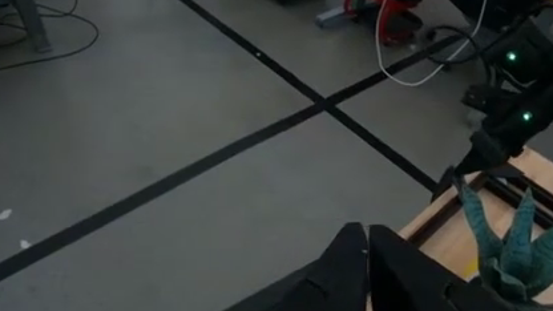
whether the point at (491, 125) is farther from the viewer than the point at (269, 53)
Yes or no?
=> No.
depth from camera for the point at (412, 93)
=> ~2.48 metres.
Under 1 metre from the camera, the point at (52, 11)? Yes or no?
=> No.
